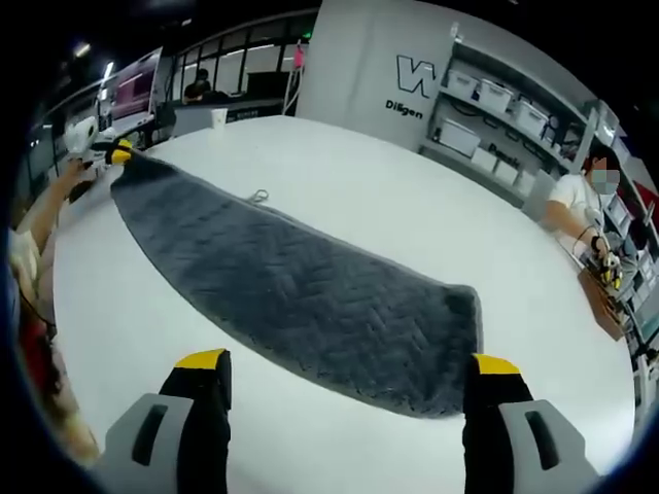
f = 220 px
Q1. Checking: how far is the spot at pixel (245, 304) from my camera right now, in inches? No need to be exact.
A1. 8

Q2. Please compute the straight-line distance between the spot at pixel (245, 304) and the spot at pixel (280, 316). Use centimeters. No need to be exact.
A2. 4

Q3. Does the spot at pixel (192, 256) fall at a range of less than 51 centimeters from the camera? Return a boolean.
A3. true

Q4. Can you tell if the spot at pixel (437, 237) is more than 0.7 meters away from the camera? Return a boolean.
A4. false

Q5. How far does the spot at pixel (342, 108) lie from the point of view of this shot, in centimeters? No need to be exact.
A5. 224

